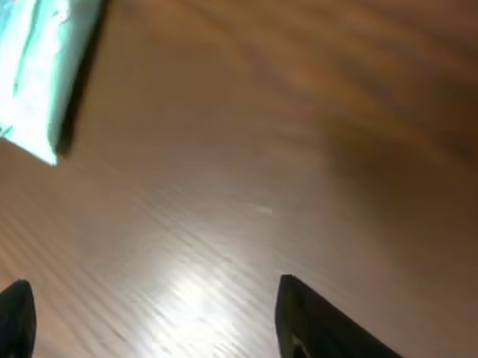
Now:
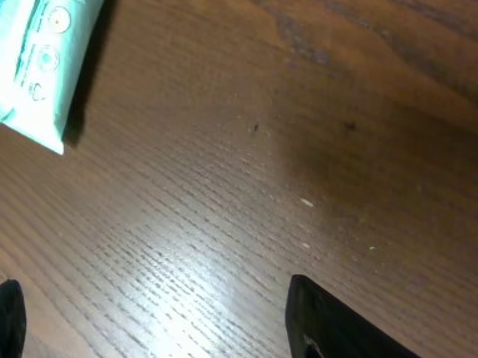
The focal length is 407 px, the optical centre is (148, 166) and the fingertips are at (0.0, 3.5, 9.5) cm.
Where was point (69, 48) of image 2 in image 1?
[59, 70]
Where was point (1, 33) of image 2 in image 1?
[2, 57]
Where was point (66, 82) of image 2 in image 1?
[57, 101]
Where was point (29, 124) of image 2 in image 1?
[25, 138]
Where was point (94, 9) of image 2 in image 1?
[82, 35]
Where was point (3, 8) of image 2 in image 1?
[3, 36]
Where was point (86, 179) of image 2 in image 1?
[78, 188]
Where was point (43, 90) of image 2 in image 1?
[37, 108]
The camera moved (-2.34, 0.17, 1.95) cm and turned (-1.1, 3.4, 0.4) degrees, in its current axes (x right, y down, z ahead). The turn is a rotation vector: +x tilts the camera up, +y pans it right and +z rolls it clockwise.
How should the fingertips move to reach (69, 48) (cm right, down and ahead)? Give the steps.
Match in image 1: (59, 70)
Lens distortion: small
Without the rotation = (59, 70) rotated by (1.1, -3.4, -0.4) degrees = (32, 61)
Disparity in x = 32 - 69 = -37 px
Pixels from centre = 32 - 148 = -116 px
Depth = (focal length * move right - pixels from centre * move ahead) / disparity = (407 * (-2.34) - (-116) * 1.95) / (-37) = (-952.38 - (-226.2)) / (-37) = -726.18 / (-37) = 19.6 cm
Right of the camera = (x - centre x) * depth / focal length = (69 - 148) * 19.6 / 407 = -3.8 cm
Down from the camera = (y - centre y) * depth / focal length = (48 - 166) * 19.6 / 407 = -5.7 cm
From the fingertips = (right, down, depth) - fingertips = (-3.8, -5.7, 19.6) - (0.0, 3.5, 9.5) = (-3.8, -9.2, 10.1) cm
If I closed now, would that point be between the fingertips? no
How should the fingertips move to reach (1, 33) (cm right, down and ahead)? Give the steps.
Match in image 1: (2, 57)
Lens distortion: small
Without the rotation = (2, 57) rotated by (1.1, -3.4, -0.4) degrees = (-28, 47)
Disparity in x = -28 - 1 = -29 px
Pixels from centre = -28 - 148 = -176 px
Depth = (focal length * move right - pixels from centre * move ahead) / disparity = (407 * (-2.34) - (-176) * 1.95) / (-29) = (-952.38 - (-343.2)) / (-29) = -609.18 / (-29) = 21.0 cm
Right of the camera = (x - centre x) * depth / focal length = (1 - 148) * 21.0 / 407 = -7.6 cm
Down from the camera = (y - centre y) * depth / focal length = (33 - 166) * 21.0 / 407 = -6.9 cm
From the fingertips = (right, down, depth) - fingertips = (-7.6, -6.9, 21.0) - (0.0, 3.5, 9.5) = (-7.6, -10.4, 11.5) cm
If I closed now, would that point be between the fingertips? no
